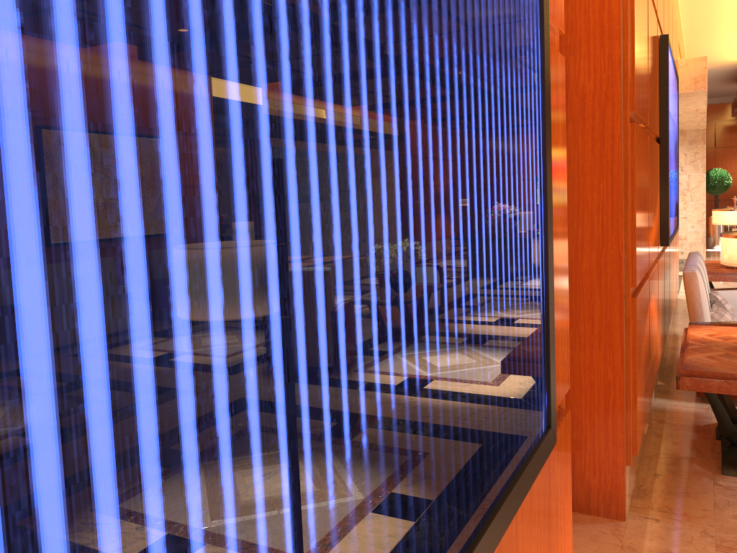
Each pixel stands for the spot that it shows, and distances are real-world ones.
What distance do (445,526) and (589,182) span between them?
8.34 feet

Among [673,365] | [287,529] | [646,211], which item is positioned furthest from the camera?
[673,365]

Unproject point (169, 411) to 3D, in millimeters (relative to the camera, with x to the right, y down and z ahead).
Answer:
(-93, 75, 298)

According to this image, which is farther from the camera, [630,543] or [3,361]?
[630,543]

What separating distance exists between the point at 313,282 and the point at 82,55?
20 centimetres

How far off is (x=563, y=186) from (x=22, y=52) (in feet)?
4.23

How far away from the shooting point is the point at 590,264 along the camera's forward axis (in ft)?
9.65

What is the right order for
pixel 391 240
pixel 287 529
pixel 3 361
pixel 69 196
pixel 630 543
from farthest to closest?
pixel 630 543 → pixel 391 240 → pixel 287 529 → pixel 69 196 → pixel 3 361

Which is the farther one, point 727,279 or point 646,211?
point 727,279

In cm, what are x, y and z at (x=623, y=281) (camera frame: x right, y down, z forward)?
(116, 14, 289)

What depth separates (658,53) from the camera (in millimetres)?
4283

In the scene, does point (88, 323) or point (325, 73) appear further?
point (325, 73)

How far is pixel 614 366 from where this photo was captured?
2.93 metres

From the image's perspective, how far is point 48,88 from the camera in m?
0.24

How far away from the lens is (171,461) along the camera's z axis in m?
0.30

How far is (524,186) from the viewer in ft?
2.91

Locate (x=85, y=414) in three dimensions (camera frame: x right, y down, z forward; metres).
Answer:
(-0.11, 0.07, 0.26)

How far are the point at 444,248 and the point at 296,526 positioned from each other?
1.00ft

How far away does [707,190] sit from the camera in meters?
15.5

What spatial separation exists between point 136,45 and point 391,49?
10.6 inches

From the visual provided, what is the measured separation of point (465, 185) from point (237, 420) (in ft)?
1.32

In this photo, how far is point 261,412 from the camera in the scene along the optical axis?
36 centimetres

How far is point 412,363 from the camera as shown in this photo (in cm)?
55
